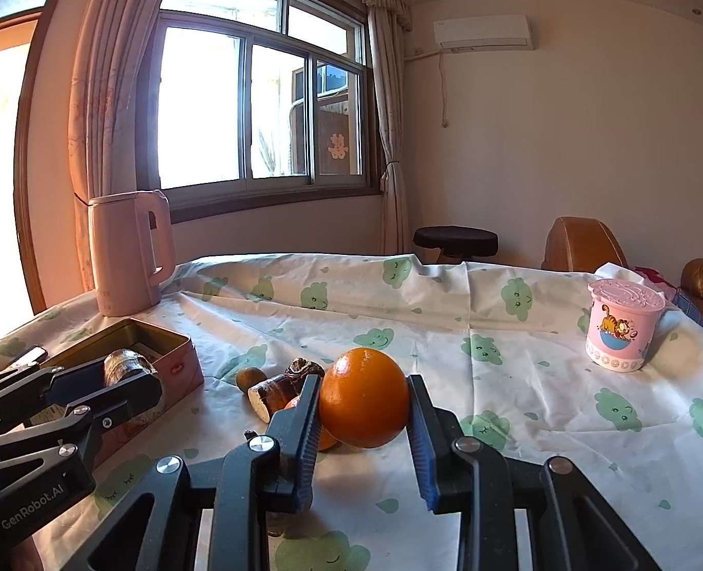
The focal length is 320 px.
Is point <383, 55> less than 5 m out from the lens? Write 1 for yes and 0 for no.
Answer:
1
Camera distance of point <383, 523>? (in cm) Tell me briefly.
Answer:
The z-distance from the camera to point <383, 523> is 14.4 cm.
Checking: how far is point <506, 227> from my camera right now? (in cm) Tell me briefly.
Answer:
The distance between the lens and point <506, 227> is 220.9 cm.
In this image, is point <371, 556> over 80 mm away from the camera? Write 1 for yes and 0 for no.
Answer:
1
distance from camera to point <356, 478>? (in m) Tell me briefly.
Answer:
Point <356, 478> appears at a camera distance of 0.180 m.
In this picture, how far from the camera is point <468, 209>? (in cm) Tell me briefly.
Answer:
From the lens, point <468, 209> is about 234.8 cm away.
